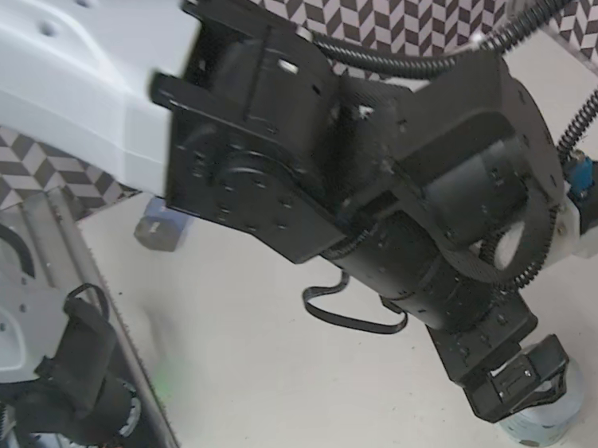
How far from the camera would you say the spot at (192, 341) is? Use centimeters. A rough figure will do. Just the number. 59
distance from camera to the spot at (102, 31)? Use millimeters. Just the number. 236
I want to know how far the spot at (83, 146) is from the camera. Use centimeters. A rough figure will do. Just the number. 25
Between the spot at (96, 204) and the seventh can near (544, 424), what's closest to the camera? seventh can near (544, 424)
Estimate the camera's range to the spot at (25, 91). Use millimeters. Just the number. 244
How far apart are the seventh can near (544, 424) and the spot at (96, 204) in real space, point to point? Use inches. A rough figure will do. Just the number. 24
